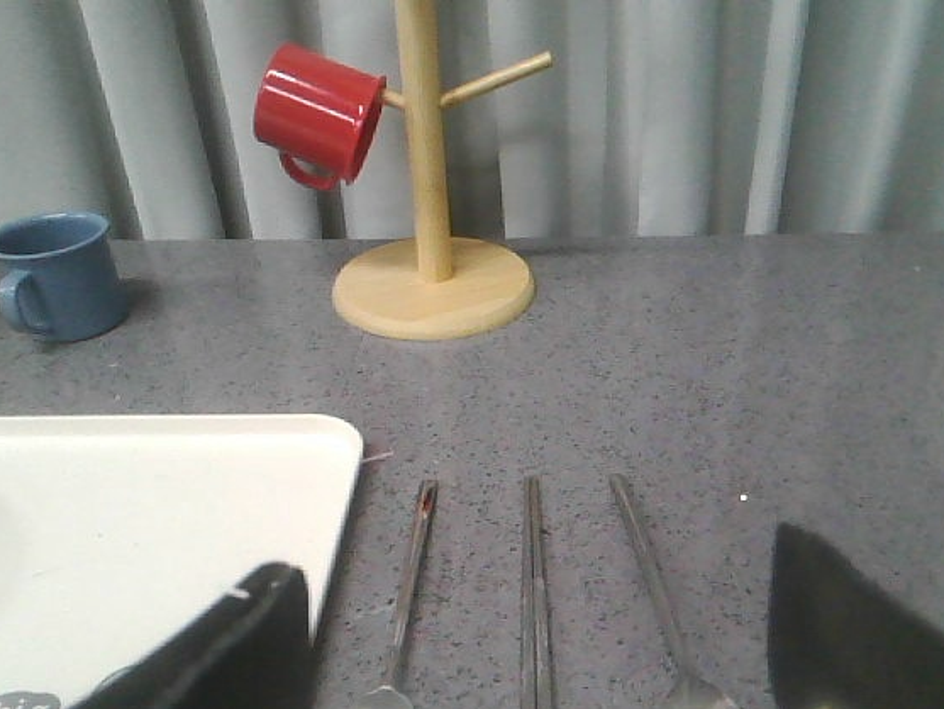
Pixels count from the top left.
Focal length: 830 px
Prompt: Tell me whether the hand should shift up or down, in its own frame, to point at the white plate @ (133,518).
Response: Down.

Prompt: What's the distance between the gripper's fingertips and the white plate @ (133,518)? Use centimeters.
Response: 36.5 centimeters.

